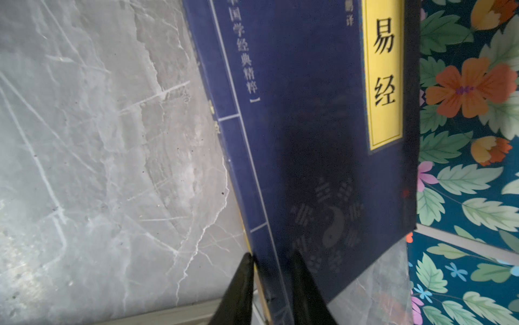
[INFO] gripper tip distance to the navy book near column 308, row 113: 3.0 inches
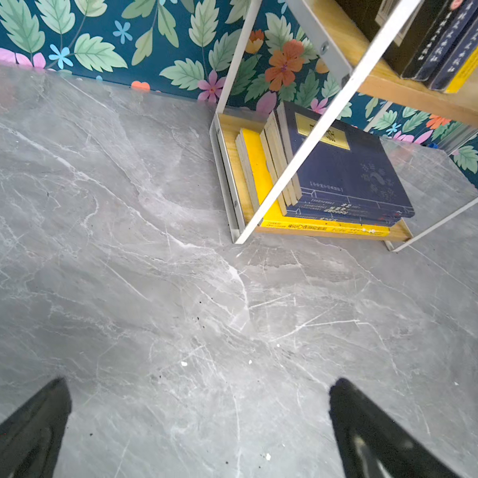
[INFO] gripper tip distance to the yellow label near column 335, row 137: 14.7 inches
